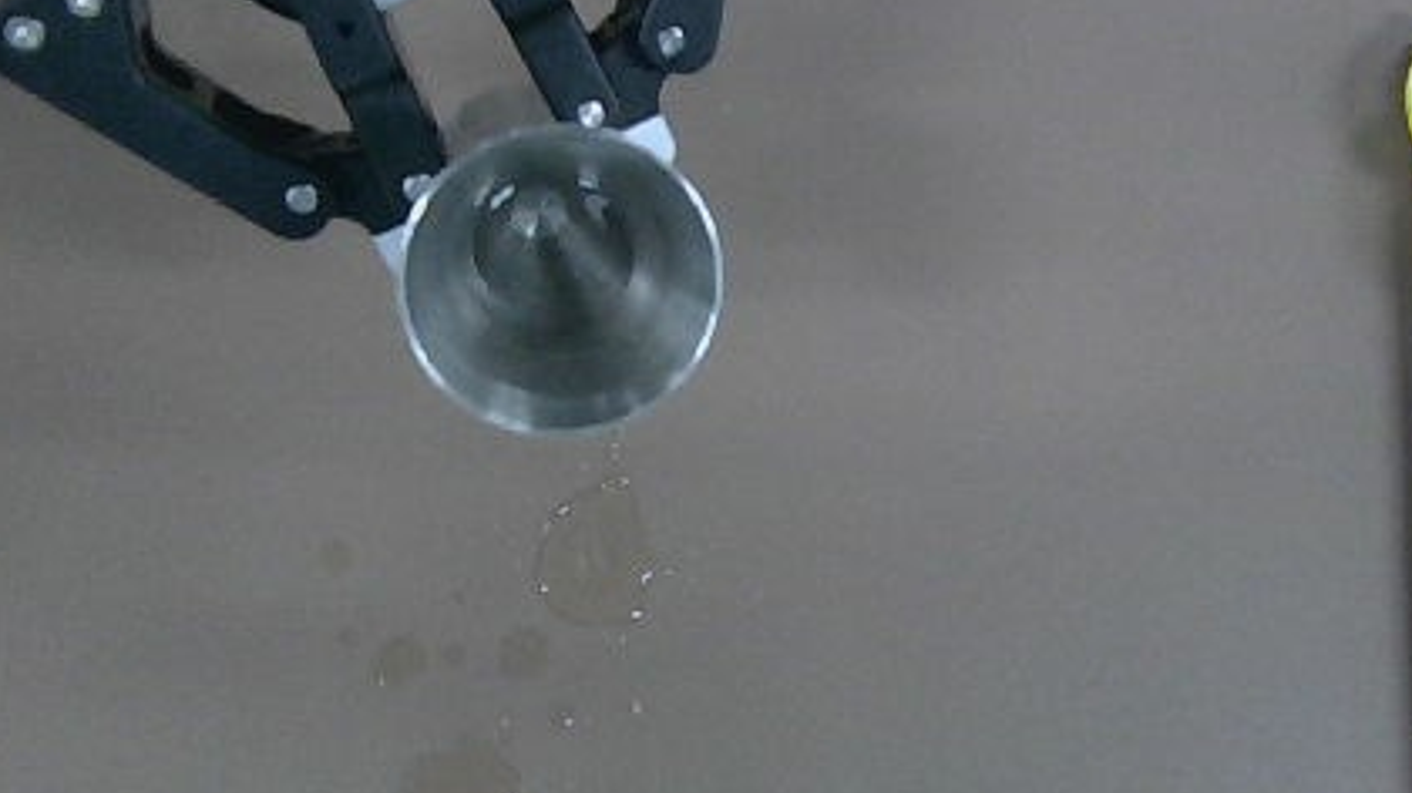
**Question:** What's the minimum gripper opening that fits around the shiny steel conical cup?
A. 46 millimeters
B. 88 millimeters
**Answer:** A

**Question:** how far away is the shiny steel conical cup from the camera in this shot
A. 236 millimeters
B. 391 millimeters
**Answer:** A

